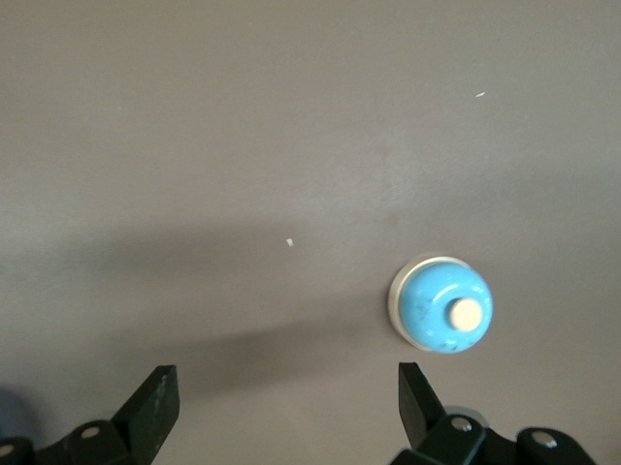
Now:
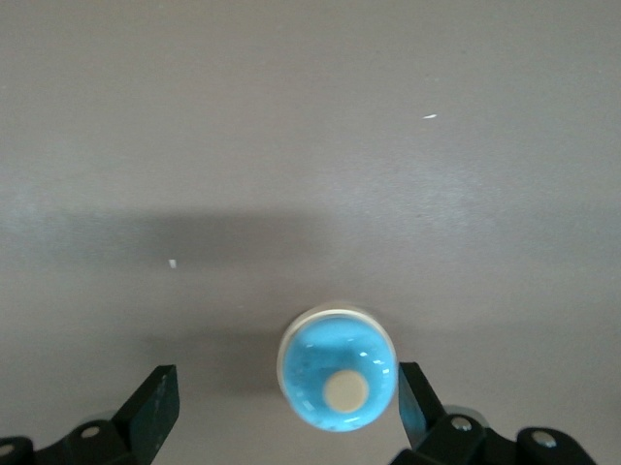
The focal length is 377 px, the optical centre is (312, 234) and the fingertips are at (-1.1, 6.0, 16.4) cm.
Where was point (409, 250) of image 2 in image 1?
[477, 204]
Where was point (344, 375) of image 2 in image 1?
[463, 302]
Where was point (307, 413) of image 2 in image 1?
[432, 341]
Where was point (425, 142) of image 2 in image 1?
[478, 115]
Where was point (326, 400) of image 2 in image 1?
[453, 324]
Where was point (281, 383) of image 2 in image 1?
[399, 327]
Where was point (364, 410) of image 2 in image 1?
[479, 327]
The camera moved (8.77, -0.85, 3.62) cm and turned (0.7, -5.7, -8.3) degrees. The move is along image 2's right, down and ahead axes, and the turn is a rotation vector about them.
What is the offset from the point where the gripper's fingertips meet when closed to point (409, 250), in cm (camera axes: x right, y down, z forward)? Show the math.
Same point in image 1: (477, 204)
Lens distortion: small
With the camera's turn undone = (477, 204) rotated by (-0.7, 5.7, 8.3) degrees = (526, 235)
Parallax in x = 526 − 409 = 117 px
Pixels from centre = 526 − 312 = 214 px
Depth = (focal length × move right − pixels from centre × move ahead) ÷ parallax = (377 × 8.77 − 214 × 3.62) ÷ 117 = (3306.29 − 774.68) ÷ 117 = 2531.61 ÷ 117 = 21.6 cm
Right of the camera = (x − centre x) × depth ÷ focal length = (409 − 312) × 21.6 ÷ 377 = 5.6 cm
Down from the camera = (y − centre y) × depth ÷ focal length = (250 − 234) × 21.6 ÷ 377 = 0.9 cm
From the fingertips = (right, down, depth) − fingertips = (5.6, 0.9, 21.6) − (-1.1, 6.0, 16.4) = (6.7, -5.1, 5.2) cm
Between the fingers? no
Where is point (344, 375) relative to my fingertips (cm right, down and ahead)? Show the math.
Same point in image 1: (463, 302)
Lens distortion: small
With the camera's turn undone = (463, 302) rotated by (-0.7, 5.7, 8.3) degrees = (496, 335)
Parallax in x = 496 − 344 = 152 px
Pixels from centre = 496 − 312 = 184 px
Depth = (focal length × move right − pixels from centre × move ahead) ÷ parallax = (377 × 8.77 − 184 × 3.62) ÷ 152 = (3306.29 − 666.08) ÷ 152 = 2640.21 ÷ 152 = 17.4 cm
Right of the camera = (x − centre x) × depth ÷ focal length = (344 − 312) × 17.4 ÷ 377 = 1.5 cm
Down from the camera = (y − centre y) × depth ÷ focal length = (375 − 234) × 17.4 ÷ 377 = 6.5 cm
From the fingertips = (right, down, depth) − fingertips = (1.5, 6.5, 17.4) − (-1.1, 6.0, 16.4) = (2.6, 0.5, 1.0) cm
Between the fingers? maybe
